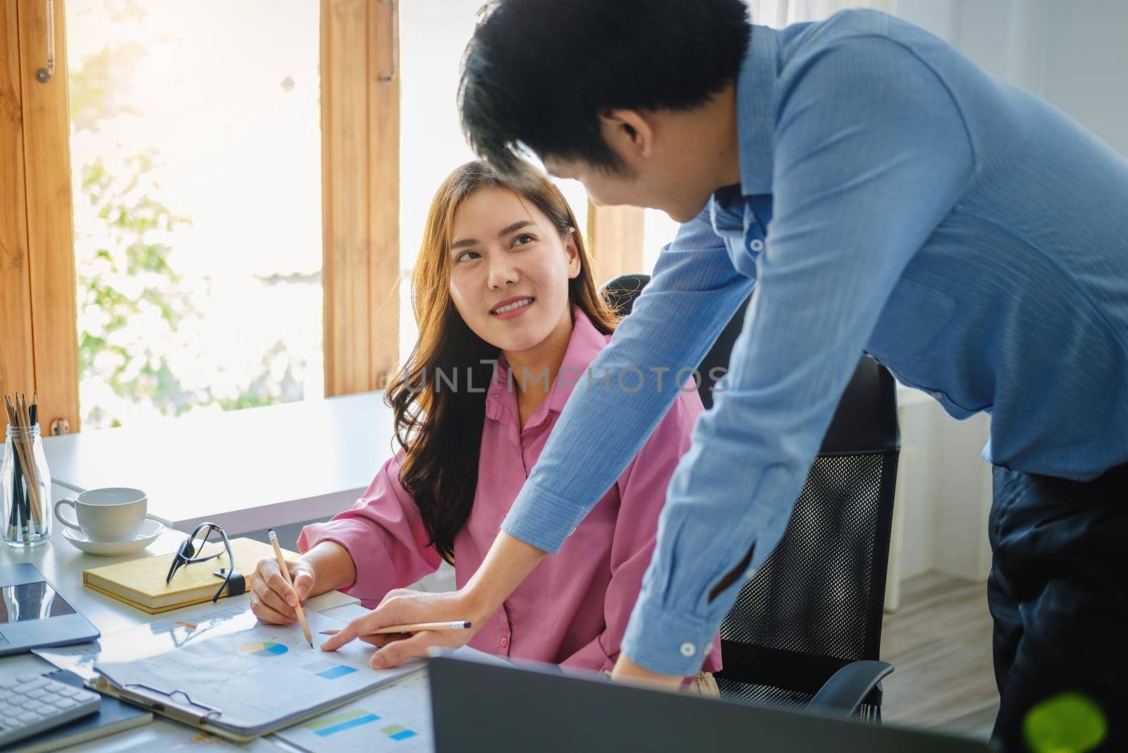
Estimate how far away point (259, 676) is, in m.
1.034
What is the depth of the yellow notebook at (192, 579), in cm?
129.6
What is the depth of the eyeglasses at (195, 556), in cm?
131.2
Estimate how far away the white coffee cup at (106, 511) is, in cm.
144.9
